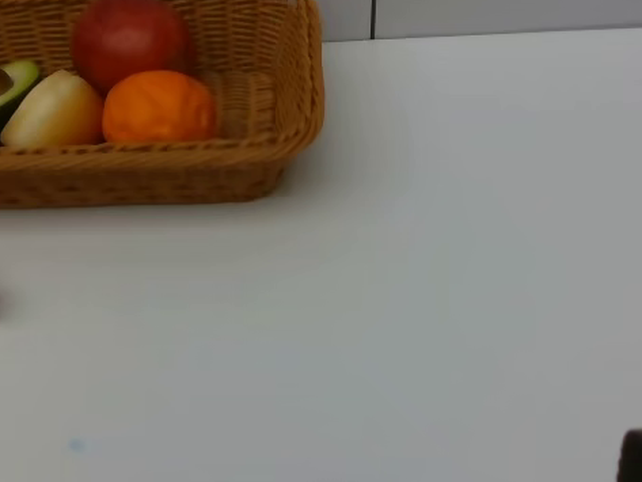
farther from camera (the spot at pixel (6, 46) vs the spot at pixel (443, 262)):
spot at pixel (6, 46)
depth reading for the spot at pixel (113, 79) (centimeters):
53.9
camera-to-spot at pixel (334, 158) distance (centimeters):
57.8
camera depth of the spot at pixel (111, 234) (centimeters):
53.0
